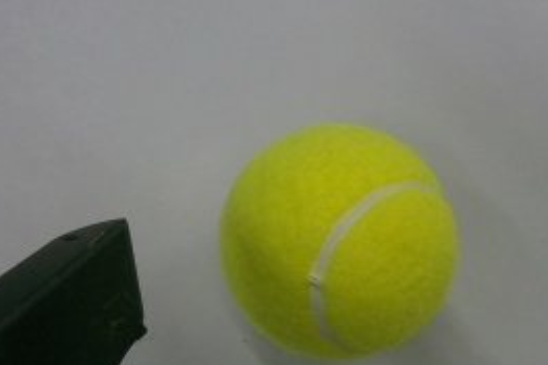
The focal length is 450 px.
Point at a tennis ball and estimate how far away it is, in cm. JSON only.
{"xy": [339, 227], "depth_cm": 10.0}
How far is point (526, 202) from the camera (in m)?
0.165
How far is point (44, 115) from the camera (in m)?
0.183
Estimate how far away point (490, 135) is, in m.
0.172
